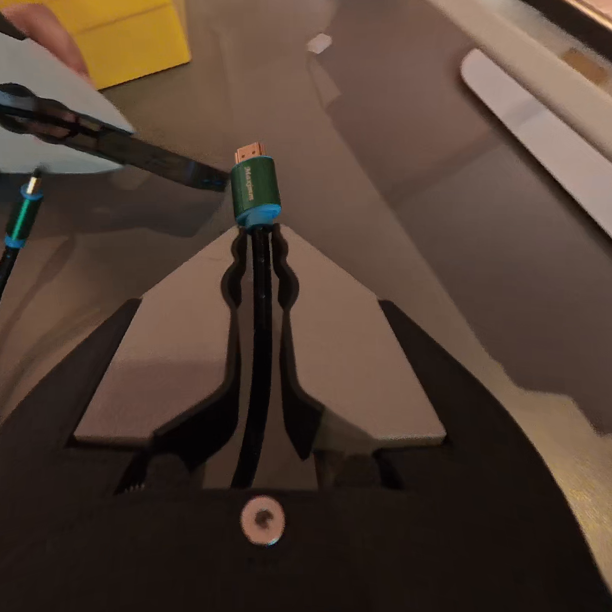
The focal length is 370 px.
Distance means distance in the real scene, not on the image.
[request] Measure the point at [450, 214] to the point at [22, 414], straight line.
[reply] 21.3 cm
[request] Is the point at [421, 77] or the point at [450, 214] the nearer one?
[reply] The point at [450, 214]
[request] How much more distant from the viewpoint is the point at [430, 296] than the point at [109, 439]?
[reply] 13.8 cm
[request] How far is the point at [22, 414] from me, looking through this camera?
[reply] 6.4 cm
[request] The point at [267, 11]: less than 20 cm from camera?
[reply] No
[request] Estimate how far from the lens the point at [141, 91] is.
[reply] 29.0 cm
